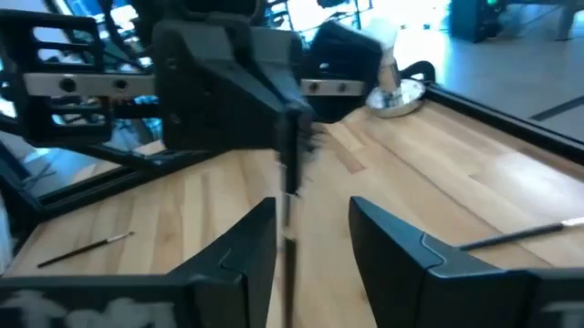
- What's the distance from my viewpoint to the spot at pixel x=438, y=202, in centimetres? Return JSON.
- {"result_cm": 32.6}
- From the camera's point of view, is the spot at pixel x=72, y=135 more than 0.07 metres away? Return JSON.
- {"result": true}
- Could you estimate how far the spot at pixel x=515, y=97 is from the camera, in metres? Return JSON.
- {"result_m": 1.937}
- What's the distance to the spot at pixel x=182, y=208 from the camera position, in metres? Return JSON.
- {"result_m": 0.447}
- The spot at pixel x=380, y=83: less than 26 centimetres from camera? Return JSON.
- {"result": false}
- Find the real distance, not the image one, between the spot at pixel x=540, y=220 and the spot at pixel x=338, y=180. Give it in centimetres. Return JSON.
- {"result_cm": 21.5}
